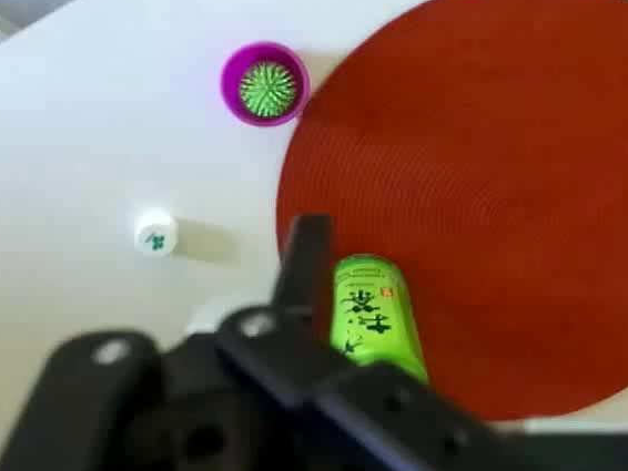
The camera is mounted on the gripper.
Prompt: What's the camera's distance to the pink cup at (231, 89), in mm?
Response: 550 mm

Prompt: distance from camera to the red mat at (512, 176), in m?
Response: 0.612 m

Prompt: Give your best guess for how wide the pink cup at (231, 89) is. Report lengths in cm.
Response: 6.0 cm

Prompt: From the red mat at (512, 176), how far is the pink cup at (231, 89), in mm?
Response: 216 mm

